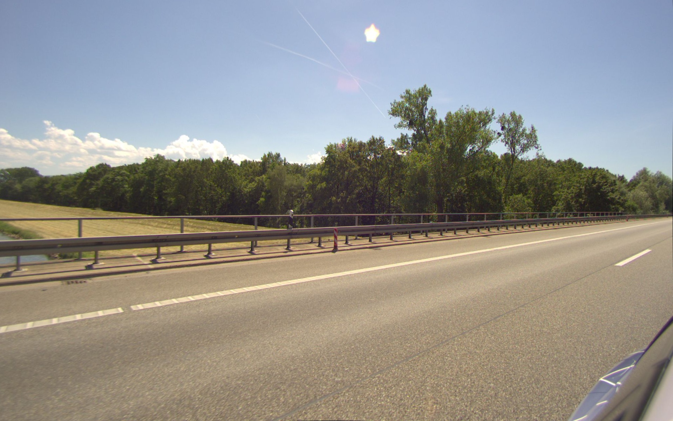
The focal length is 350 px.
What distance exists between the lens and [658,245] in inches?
543

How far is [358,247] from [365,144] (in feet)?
227

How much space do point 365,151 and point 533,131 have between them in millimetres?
38320

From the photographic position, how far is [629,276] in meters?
7.57

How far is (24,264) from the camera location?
773 cm

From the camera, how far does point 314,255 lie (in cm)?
1049

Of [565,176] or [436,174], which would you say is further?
[565,176]

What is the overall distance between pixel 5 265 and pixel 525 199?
87.8m

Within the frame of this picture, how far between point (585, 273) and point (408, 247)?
5.73 m

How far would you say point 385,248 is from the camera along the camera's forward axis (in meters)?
12.4

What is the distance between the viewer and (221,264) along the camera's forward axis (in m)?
8.87

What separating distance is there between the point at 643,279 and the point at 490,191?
65876 mm

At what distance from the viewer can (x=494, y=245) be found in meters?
13.8

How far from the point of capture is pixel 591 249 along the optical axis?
1243cm

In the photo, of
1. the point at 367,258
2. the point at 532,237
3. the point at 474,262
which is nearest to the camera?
the point at 474,262

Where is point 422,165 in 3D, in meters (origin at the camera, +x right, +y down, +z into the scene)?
(16.55, -7.15, 63.31)

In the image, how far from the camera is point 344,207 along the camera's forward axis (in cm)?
7302

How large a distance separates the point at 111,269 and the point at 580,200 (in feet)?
257

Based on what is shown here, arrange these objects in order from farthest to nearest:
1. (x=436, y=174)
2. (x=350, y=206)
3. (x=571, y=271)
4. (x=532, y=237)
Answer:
(x=350, y=206) > (x=436, y=174) > (x=532, y=237) > (x=571, y=271)

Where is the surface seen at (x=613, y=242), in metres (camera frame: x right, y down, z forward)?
(11.92, 1.48, 14.75)

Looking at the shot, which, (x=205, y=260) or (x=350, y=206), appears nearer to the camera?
(x=205, y=260)

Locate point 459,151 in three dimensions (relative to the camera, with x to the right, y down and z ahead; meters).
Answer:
(23.98, -10.04, 65.33)

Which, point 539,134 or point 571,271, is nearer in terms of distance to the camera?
point 571,271
